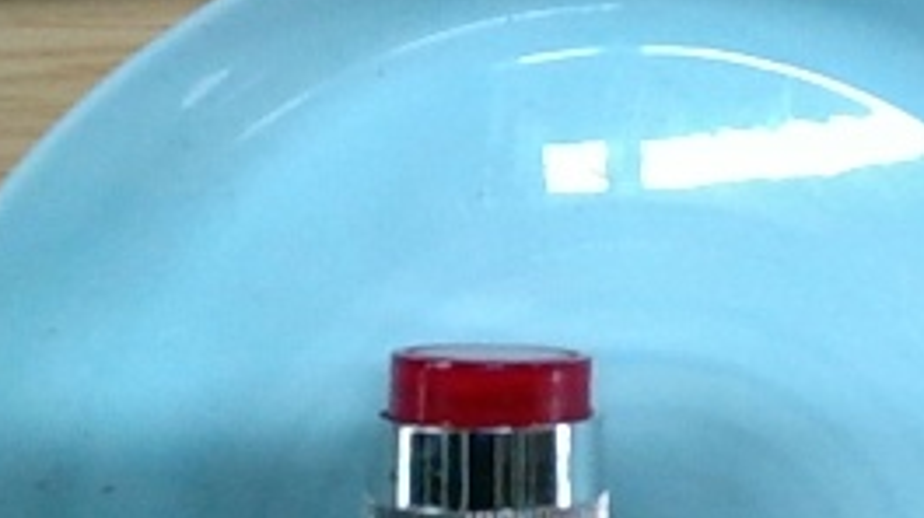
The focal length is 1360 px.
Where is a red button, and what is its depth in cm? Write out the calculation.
Pixel: (439, 386)
Opposite edges: (393, 388), (589, 388)
Size in the image = 589 - 393 = 196 px
Actual size ≈ 2.2 cm
Depth = focal length × actual size / size in the image = 1360 × 2.2 / 196 = 15.3 cm
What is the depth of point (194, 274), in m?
0.169
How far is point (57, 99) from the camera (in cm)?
18.0
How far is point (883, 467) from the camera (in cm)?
17.3
